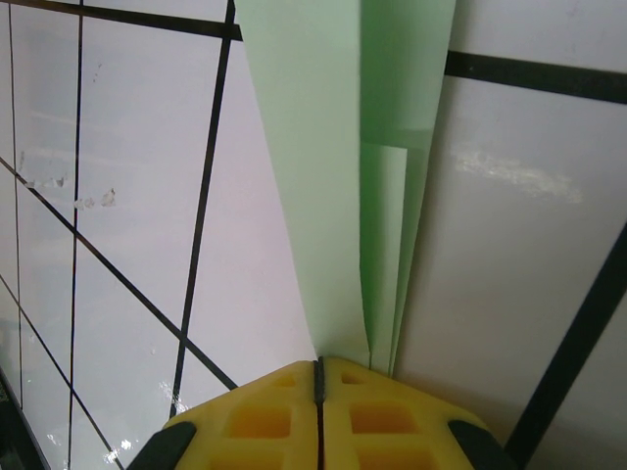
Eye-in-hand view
**how much behind point (438,186) is point (33,266)
Report lengths in millimeters. A rough figure will do.**
176 mm.

**I'd like the distance from the camera to the paper located at (333,176). Report lengths in millimeters. A rough figure will do.**
79 mm.

**Compute the depth of point (543,246) in camera coordinates. Report lengths in millimeters. A rough figure will do.**
62 mm.

**I want to know how far point (159,70) is from the camera. Report lengths in millimeters. A rough figure will do.**
127 mm.

**Find the depth of point (133,450). Report lengths in millimeters. A rough figure will do.**
179 mm.

**What's the camera depth reading for point (25,354)? Report lengths in millimeters. A rough figure will do.**
290 mm.

